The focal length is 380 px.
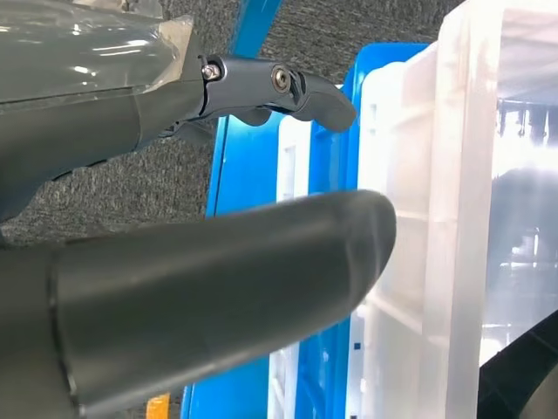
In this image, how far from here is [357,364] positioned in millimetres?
272

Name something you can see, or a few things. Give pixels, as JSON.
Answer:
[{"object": "translucent white crate", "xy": [450, 219]}]

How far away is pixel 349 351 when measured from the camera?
10.75 inches

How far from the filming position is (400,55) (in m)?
0.26

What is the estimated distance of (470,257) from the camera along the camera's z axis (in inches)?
6.64

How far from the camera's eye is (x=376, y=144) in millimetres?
259

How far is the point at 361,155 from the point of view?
0.865ft

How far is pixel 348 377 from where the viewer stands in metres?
0.27
